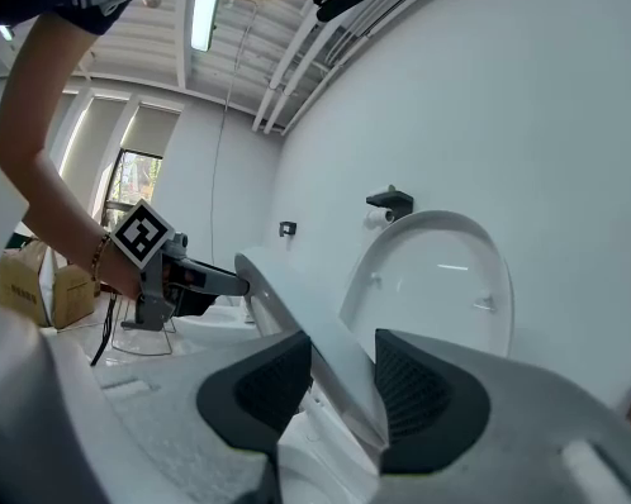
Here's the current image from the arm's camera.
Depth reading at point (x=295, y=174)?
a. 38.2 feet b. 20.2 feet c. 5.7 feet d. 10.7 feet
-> c
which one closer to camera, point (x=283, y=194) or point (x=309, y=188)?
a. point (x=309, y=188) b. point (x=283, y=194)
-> a
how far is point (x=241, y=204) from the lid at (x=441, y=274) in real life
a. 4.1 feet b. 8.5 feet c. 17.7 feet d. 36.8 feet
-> b
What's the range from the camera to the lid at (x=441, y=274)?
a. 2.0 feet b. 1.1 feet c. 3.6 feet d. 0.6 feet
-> b
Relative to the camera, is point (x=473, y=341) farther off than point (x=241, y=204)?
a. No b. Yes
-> a
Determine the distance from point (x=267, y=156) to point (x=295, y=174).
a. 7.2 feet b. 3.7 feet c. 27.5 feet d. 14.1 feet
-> b
